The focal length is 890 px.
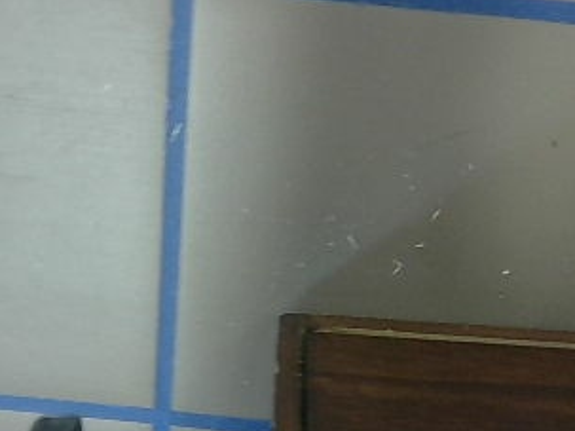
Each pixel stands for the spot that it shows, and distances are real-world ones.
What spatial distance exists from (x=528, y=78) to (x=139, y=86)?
0.18 meters

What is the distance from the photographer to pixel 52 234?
1.446 ft

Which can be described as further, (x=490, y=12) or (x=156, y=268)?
(x=156, y=268)

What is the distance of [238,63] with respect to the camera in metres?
0.40

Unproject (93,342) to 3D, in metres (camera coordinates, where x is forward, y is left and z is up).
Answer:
(0.466, 0.101, -0.067)

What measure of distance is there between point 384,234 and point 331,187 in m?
0.04

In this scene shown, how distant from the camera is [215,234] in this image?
1.439 ft

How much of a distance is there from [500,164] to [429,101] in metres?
0.05

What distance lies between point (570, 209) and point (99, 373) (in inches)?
10.06

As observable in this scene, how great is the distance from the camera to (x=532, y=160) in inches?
16.50

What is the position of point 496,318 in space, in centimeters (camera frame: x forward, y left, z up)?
(45.3, -10.6, -5.2)

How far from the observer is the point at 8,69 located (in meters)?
0.41

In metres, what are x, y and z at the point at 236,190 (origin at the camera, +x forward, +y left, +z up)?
(0.429, 0.025, 0.012)

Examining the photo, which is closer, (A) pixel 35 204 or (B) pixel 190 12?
(B) pixel 190 12

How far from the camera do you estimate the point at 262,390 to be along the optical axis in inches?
18.68

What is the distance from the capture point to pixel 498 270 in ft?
1.45

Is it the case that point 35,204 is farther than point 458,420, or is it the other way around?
point 35,204

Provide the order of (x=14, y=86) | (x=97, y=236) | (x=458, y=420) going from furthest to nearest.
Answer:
(x=97, y=236) > (x=14, y=86) > (x=458, y=420)

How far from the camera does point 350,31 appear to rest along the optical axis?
0.40m

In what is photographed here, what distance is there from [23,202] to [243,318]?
124mm

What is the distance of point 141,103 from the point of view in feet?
1.35

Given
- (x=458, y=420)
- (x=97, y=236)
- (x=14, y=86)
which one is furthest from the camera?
(x=97, y=236)

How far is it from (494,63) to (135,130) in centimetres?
16.8
